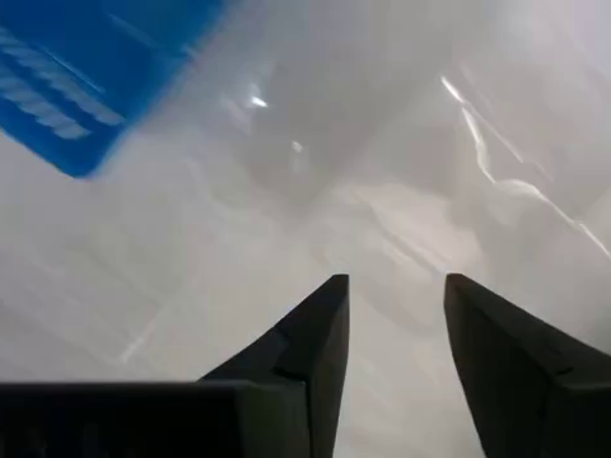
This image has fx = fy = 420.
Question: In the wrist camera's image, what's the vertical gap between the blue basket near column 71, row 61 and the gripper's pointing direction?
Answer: 0.061 m up.

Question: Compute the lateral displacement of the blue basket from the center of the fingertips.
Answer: Best guess: 0.154 m to the left.

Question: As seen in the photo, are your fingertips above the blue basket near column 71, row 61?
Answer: No.

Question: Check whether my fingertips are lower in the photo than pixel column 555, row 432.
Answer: No.

